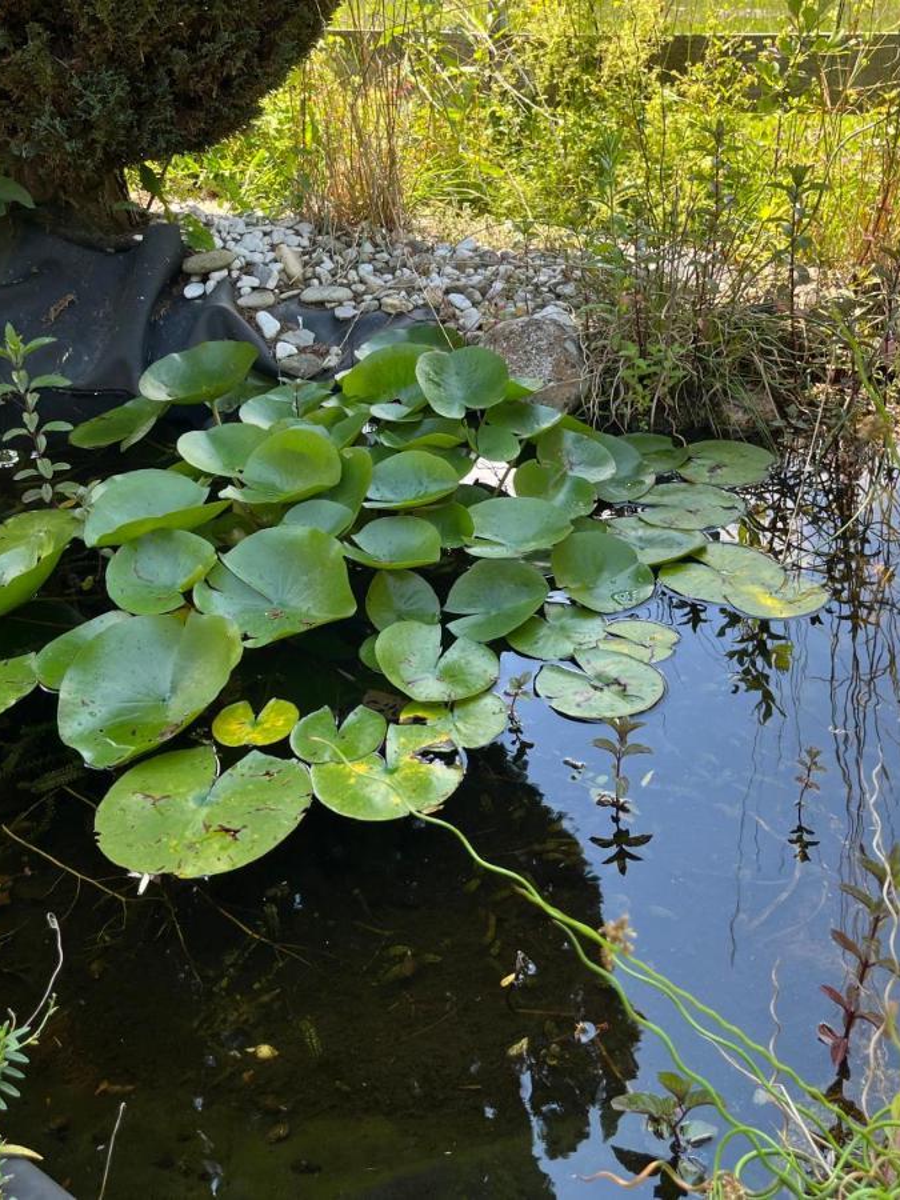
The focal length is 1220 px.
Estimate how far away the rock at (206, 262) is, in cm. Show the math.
Edge pixels: (181, 268), (236, 254)
Real span: about 19.1 cm
Span in the image = sqrt((236 - 181)^2 + (268 - 254)^2) = 57 px
Depth = focal length * real span / span in the image = 1220 * 19.1 / 57 = 408.8 cm
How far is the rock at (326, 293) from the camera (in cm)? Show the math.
Edge pixels: (299, 296), (354, 293)
Real span: about 18.4 cm
Span in the image = sqrt((354 - 299)^2 + (296 - 293)^2) = 55 px
Depth = focal length * real span / span in the image = 1220 * 18.4 / 55 = 408.1 cm
